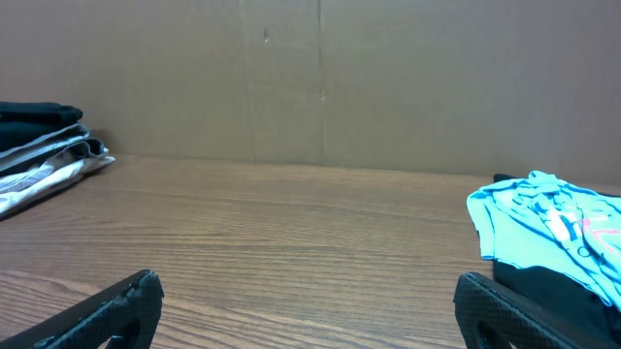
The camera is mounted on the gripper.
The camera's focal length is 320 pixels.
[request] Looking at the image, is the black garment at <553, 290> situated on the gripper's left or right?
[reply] Right.
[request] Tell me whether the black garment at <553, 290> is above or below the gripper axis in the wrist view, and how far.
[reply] 0.161 m down.
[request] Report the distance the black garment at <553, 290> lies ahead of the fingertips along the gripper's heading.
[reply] 0.161 m.
